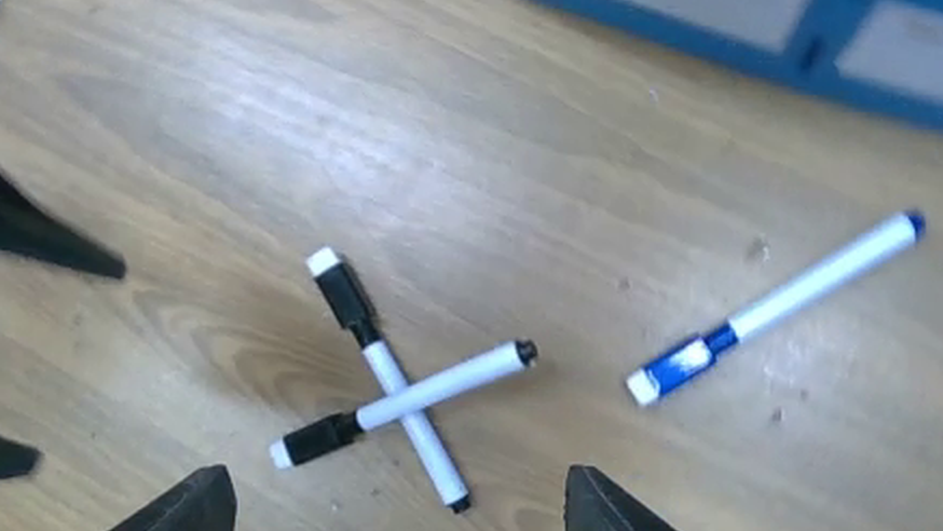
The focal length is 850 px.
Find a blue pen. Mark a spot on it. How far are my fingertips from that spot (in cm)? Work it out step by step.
Where the fingertips would meet: at (396, 488), depth ≈ 14.9 cm
Blue pen: at (887, 240), depth ≈ 28.1 cm
Ahead = object depth - fingertip depth = 28.1 - 14.9 = 13.2 cm
Right of the fingertips ≈ 15.9 cm
Down from the fingertips ≈ -6.5 cm
Total distance = sqrt(ahead^2 + right^2 + down^2) = sqrt(13.2^2 + 15.9^2 + (-6.5)^2) = 21.7 cm
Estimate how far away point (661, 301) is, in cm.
30.6
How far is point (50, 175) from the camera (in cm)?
35.9
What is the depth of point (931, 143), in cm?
28.6
